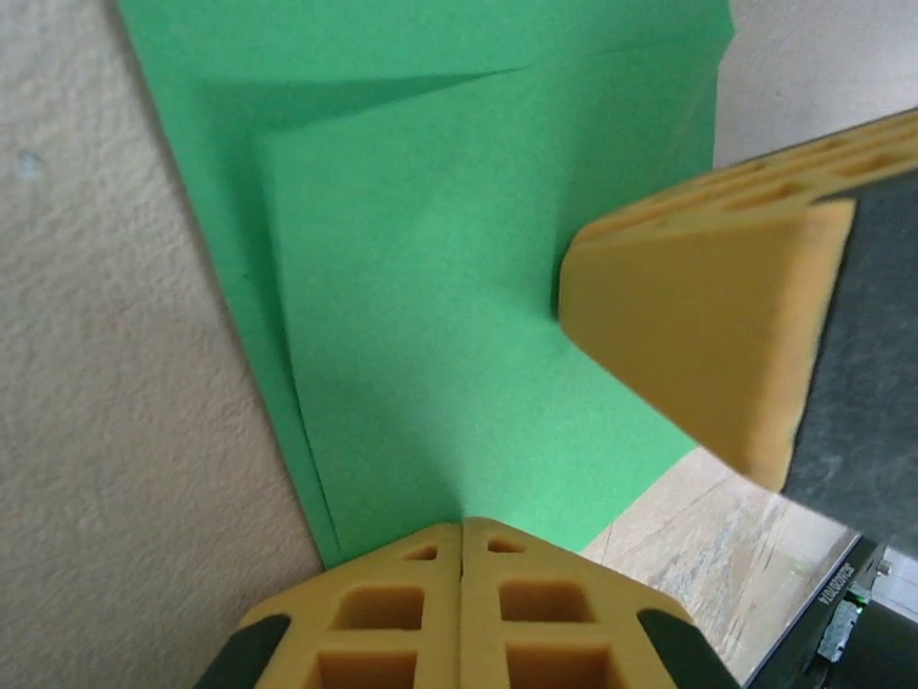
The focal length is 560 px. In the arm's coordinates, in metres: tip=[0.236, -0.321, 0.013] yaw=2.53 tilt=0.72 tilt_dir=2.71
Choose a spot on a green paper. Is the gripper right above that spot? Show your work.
Green paper: pixel (431, 287)
Spot straight below the gripper: (457, 544)
Error right in the image ≈ -0.006 m
Error up in the image ≈ 0.046 m
Image right, in the arm's axes = (cos(yaw), sin(yaw)) = (cos(2.53), sin(2.53)) = (-0.819, 0.574)
Image up, in the arm's axes = (-sin(yaw), cos(yaw)) = (-0.574, -0.819)
Move = error right × image right + error up × image up = -0.006 × (-0.819, 0.574) + 0.046 × (-0.574, -0.819) = (-0.021, -0.041) m
New position = tip + move = (0.236, -0.321) + (-0.021, -0.041) = (0.215, -0.362) m
Length of the move = √((-0.021)² + (-0.041)²) = 0.046 m
Lined up (within 0.02 m)? 0.046 ≥ 0.02, so no
